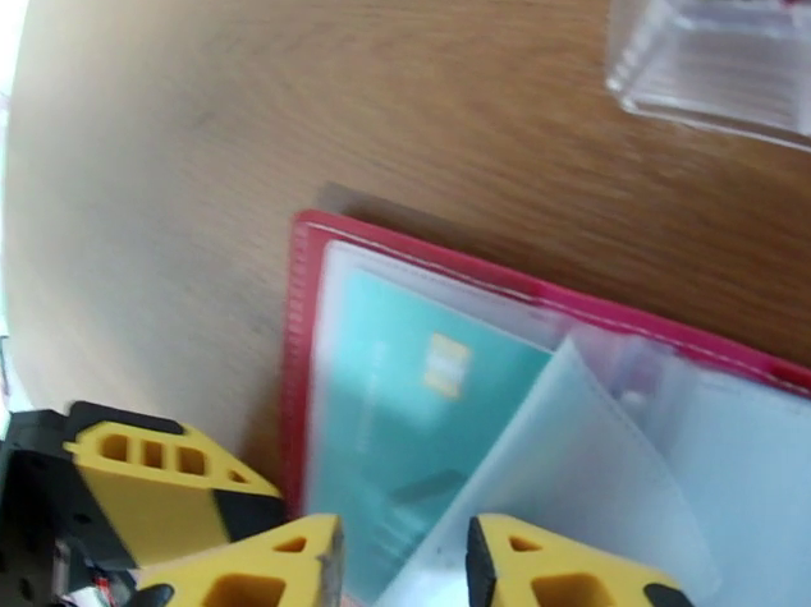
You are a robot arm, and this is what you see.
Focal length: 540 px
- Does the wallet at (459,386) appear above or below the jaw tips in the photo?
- The wallet at (459,386) appears above the jaw tips in the photo.
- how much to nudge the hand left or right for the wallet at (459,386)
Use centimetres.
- Estimate: 0.4cm right.
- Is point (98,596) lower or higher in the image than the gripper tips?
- In the image, point (98,596) appears lower than the gripper tips.
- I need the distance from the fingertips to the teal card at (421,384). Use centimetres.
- 2.9cm in a straight line.
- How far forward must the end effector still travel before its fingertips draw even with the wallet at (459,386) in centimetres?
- About 2.3cm, forward only.
